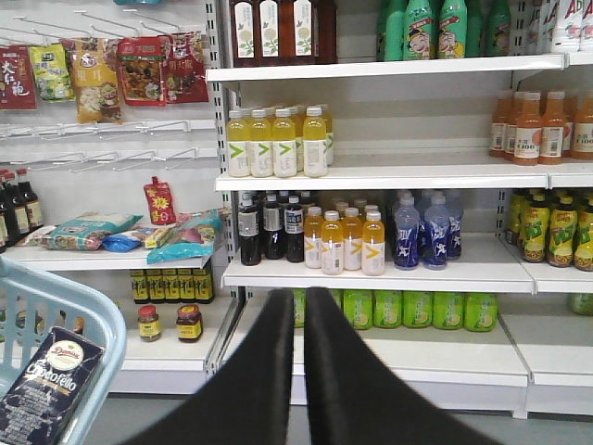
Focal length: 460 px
<question>If you measured straight from the spot at (124, 395) to the spot at (101, 110) with a ruler, what would you get? No need to be exact.</question>
<answer>3 feet.</answer>
<question>Okay, the spot at (570, 271) versus the spot at (101, 110): which one's closer to the camera?</question>
<answer>The spot at (570, 271).</answer>
<question>From the camera, how far is the spot at (437, 152)? No need to be exact.</question>
<answer>5 feet.</answer>
<question>Which sits in front relative to the camera, the spot at (139, 226) or the spot at (87, 257)?</question>
<answer>The spot at (87, 257).</answer>
